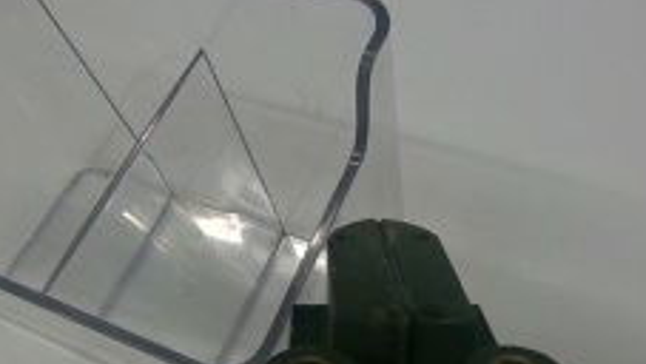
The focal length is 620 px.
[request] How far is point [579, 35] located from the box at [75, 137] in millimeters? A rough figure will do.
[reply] 175 mm
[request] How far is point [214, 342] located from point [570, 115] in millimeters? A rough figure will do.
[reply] 132 mm
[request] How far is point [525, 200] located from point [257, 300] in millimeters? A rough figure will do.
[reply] 86 mm
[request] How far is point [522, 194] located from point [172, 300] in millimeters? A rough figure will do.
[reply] 112 mm
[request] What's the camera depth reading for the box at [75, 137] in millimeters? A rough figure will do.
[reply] 209 mm
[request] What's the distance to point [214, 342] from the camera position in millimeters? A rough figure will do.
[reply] 179 mm
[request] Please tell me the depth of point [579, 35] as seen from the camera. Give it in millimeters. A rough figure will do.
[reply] 217 mm
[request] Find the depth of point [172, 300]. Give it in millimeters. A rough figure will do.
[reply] 189 mm
